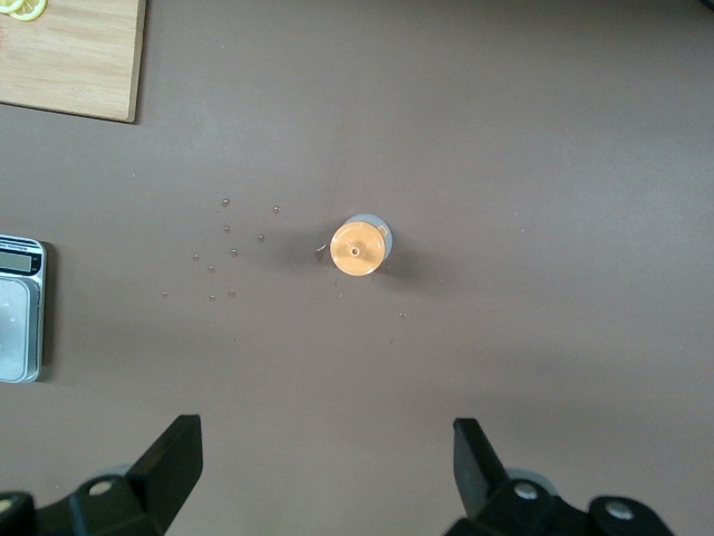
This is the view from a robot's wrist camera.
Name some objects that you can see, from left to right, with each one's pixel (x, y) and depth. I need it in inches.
1. silver digital scale: [22, 261], 23.0 in
2. wooden cutting board: [79, 57], 21.7 in

